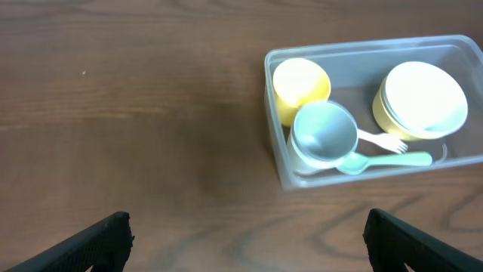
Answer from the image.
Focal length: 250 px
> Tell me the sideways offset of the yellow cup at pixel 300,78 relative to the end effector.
For the yellow cup at pixel 300,78: 0.084 m right.
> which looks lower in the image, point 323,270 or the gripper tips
In the image, point 323,270 appears lower than the gripper tips.
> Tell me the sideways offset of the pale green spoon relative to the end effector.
For the pale green spoon: 0.171 m right.
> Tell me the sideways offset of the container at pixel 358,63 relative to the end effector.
For the container at pixel 358,63: 0.178 m right.
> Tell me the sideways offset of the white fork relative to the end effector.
For the white fork: 0.229 m right.
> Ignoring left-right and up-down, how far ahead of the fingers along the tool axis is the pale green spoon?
It's 0.243 m.
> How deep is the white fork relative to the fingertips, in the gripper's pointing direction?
Roughly 0.272 m ahead of the tips.
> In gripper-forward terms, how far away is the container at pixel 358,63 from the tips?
0.318 m or so.
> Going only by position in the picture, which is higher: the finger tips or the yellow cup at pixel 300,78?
The yellow cup at pixel 300,78 is higher in the picture.
